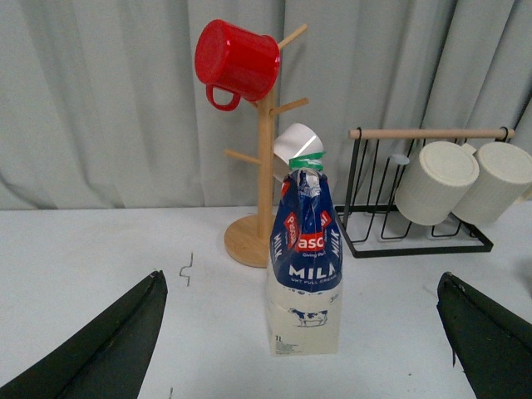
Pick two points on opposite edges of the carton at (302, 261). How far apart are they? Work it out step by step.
Real size ≈ 6.8 cm
Edge pixels: (269, 260), (343, 264)
Size in pixels = √((343 - 269)² + (264 - 260)²) = 74 px
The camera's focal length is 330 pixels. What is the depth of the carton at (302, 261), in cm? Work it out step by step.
Depth = focal length × real size / size in pixels = 330 × 6.8 / 74 = 30.3 cm
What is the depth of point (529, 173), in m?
0.419
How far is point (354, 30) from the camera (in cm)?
44.0
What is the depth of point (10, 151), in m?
0.527
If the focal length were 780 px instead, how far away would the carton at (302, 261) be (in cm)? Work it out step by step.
Depth = focal length × real size / size in pixels = 780 × 6.8 / 74 = 71.7 cm
